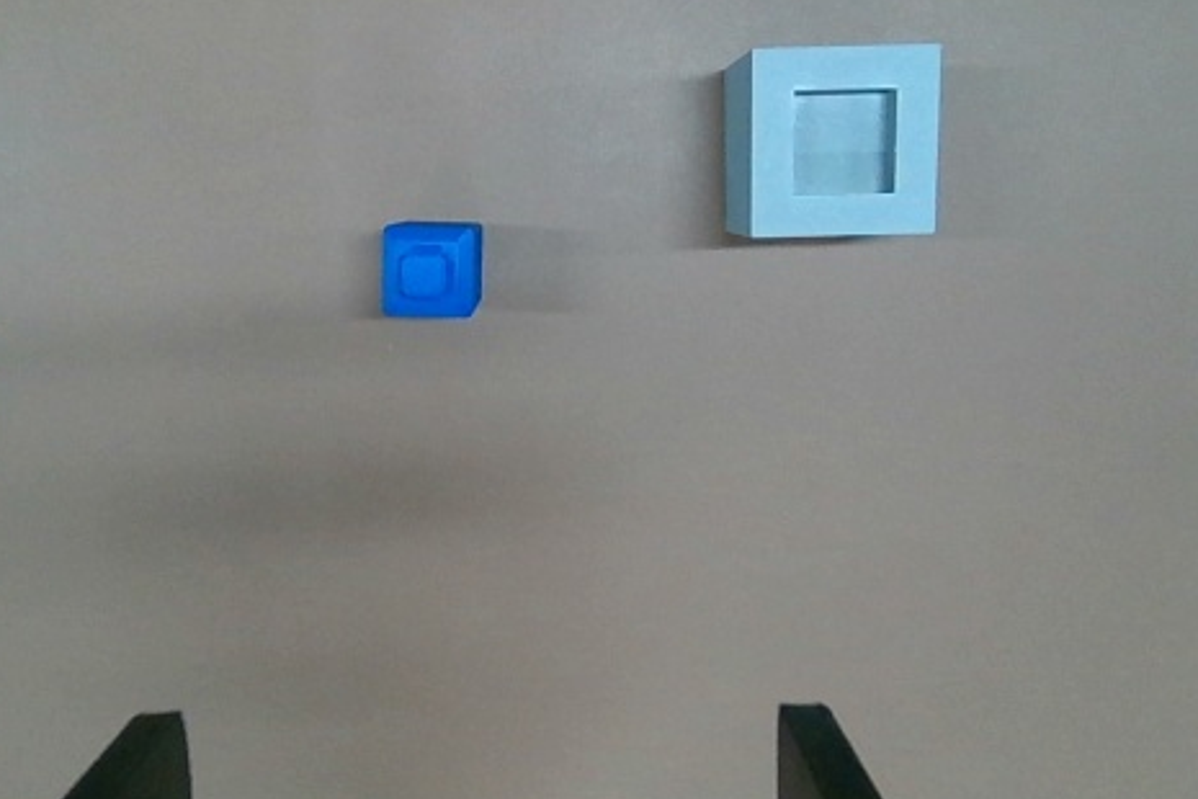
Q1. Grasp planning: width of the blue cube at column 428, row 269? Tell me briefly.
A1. About 5.1 cm, judging by the image.

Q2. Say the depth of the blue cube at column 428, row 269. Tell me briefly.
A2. The blue cube at column 428, row 269 sits about 51.4 cm away.

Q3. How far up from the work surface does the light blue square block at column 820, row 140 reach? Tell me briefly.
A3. I'd say 7.9 cm.

